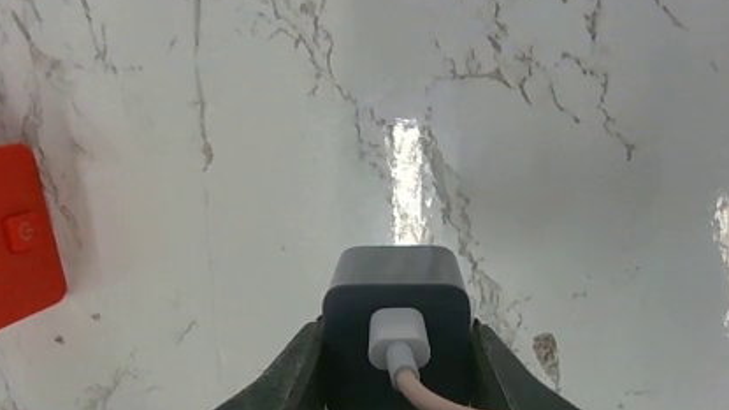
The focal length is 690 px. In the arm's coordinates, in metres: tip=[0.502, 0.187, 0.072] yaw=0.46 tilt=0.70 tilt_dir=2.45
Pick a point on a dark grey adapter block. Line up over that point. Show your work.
Dark grey adapter block: at (373, 277)
Where the gripper would land: (398, 340)
Gap right in the image ≈ -0.003 m
Gap up in the image ≈ 0.016 m
Image right, in the arm's axes = (cos(yaw), sin(yaw)) = (cos(0.46), sin(0.46)) = (0.896, 0.444)
Image up, in the arm's axes = (-sin(yaw), cos(yaw)) = (-0.444, 0.896)
Move = gap right * image right + gap up * image up = -0.003 * (0.896, 0.444) + 0.016 * (-0.444, 0.896) = (-0.010, 0.013) m
Goal = tip + move = (0.502, 0.187) + (-0.010, 0.013) = (0.492, 0.200) m
Length of the move = sqrt((-0.010)^2 + 0.013^2) = 0.016 m
Lined up to begin with (within 0.02 m)? 0.016 < 0.02, so yes
